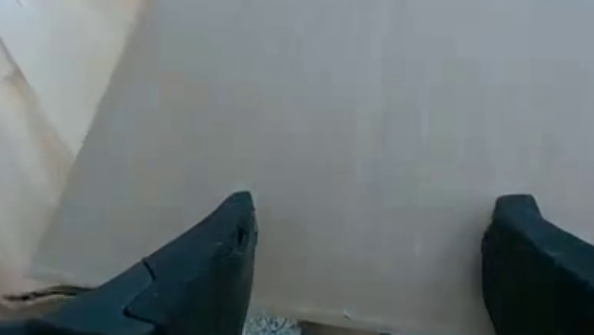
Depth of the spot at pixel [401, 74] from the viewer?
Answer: 12.5 centimetres
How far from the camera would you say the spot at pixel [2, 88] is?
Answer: 26.8 centimetres
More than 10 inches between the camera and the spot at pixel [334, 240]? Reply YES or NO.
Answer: NO
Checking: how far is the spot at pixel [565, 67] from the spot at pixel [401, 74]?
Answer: 3.9 centimetres
